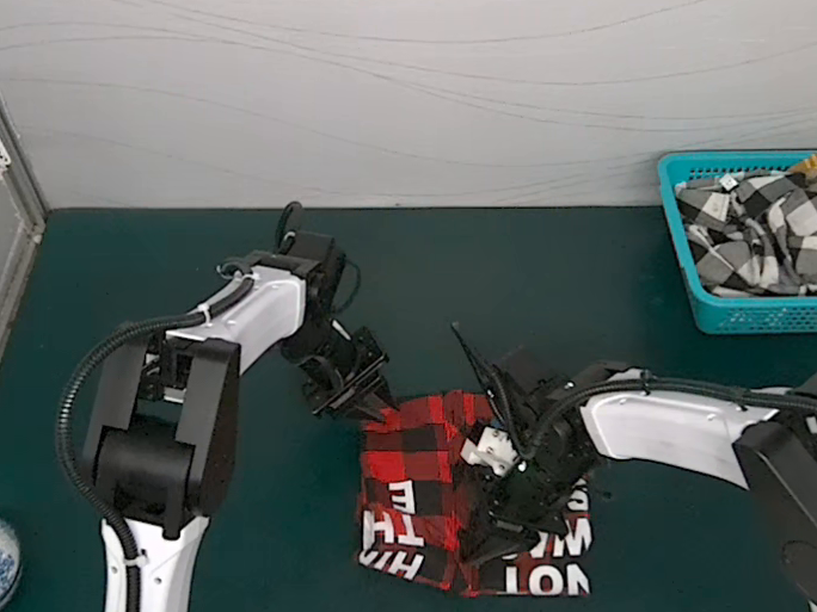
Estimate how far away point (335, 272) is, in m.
0.946
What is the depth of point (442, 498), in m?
0.918
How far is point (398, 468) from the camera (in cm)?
93.7
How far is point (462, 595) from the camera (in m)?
0.878
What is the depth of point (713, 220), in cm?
114.3
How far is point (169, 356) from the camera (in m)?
0.649
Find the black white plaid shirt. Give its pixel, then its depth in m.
(762, 233), 1.119 m
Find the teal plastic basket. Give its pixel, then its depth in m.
(713, 313), 1.068 m
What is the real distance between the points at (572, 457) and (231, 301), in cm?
31.3
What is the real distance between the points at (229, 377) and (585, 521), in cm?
44.8
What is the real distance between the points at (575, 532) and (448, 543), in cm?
13.0
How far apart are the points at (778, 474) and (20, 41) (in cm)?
97.3
